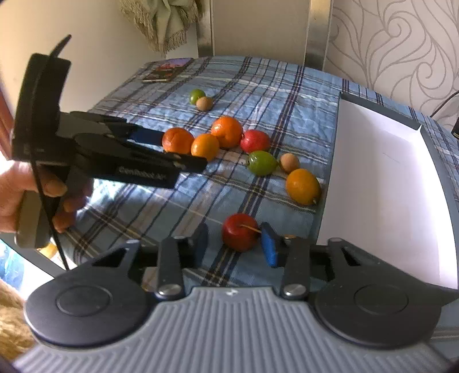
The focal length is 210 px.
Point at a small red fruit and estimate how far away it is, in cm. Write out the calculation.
Position in the image: (240, 235)
Endpoints: (232, 248), (248, 215)
Size in pixels = √((248 - 232)² + (248 - 215)²) = 37 px
True size ≈ 2.9 cm
Distance = focal length × true size / size in pixels = 210 × 2.9 / 37 = 16.5 cm
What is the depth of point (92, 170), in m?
0.119
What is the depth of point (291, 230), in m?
0.178
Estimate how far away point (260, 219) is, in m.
0.186
